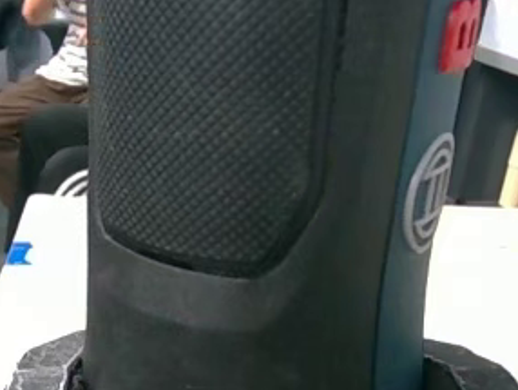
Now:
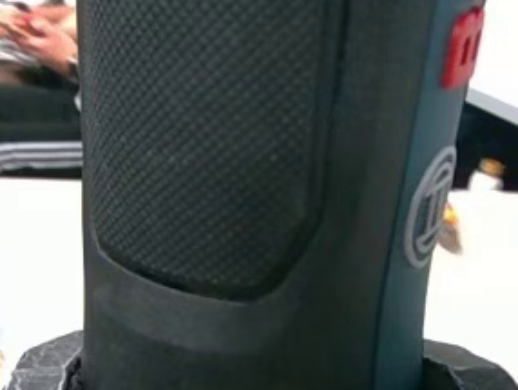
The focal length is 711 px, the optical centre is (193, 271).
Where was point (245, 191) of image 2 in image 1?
moved
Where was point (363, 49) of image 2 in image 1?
on the gripper
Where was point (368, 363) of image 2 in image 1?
on the gripper
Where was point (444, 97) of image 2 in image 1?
on the gripper
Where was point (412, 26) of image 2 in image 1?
on the gripper
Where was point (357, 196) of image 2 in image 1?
on the gripper
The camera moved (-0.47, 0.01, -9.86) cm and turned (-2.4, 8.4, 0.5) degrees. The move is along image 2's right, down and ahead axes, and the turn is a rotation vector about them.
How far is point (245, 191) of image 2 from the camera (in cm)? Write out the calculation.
Same point in image 1: it moved, so can't triangulate
Estimated depth ≈ 5.9 cm
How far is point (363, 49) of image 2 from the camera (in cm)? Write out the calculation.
Same point in image 1: it moves with the camera, so can't triangulate
Estimated depth ≈ 5.5 cm
